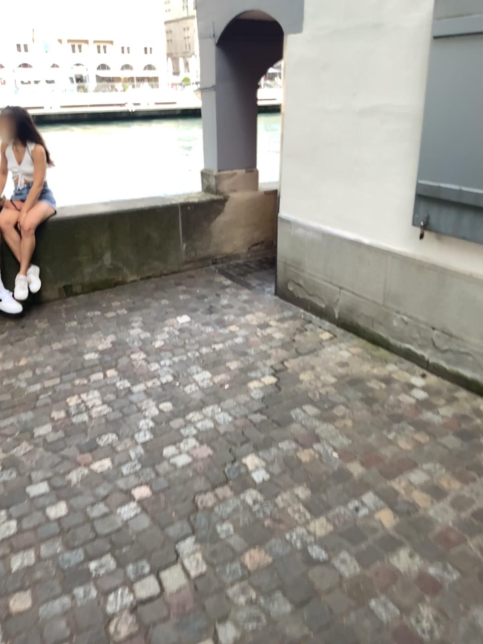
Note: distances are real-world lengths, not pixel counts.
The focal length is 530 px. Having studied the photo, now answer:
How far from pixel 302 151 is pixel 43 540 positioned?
9.99ft

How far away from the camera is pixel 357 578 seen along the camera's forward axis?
1.83 metres

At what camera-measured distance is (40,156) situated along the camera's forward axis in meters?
4.47

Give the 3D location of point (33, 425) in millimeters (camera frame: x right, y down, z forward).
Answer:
(-1118, 593, 2869)

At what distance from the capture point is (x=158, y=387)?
3154mm

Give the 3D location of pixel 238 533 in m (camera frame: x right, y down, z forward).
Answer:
(-0.01, 0.84, 2.06)

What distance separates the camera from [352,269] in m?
3.69

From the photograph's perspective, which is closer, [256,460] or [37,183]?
[256,460]

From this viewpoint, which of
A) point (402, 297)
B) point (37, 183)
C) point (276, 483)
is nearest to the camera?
point (276, 483)

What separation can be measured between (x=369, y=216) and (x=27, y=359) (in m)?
2.46

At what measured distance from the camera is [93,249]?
4.72m

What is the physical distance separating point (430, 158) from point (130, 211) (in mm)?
2797

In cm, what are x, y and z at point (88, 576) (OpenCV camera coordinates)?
(-54, 93, 190)

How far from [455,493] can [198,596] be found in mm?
1128

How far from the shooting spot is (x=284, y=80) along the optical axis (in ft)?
12.8

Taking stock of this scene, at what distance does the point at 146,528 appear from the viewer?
2113 mm

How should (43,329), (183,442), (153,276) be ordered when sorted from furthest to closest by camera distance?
1. (153,276)
2. (43,329)
3. (183,442)

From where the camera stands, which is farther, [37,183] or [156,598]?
[37,183]

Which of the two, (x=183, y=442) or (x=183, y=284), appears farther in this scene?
(x=183, y=284)

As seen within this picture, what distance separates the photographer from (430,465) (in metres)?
2.38

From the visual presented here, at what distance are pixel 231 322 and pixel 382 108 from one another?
5.80 ft

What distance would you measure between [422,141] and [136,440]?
7.33 feet

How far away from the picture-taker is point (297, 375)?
3215 mm
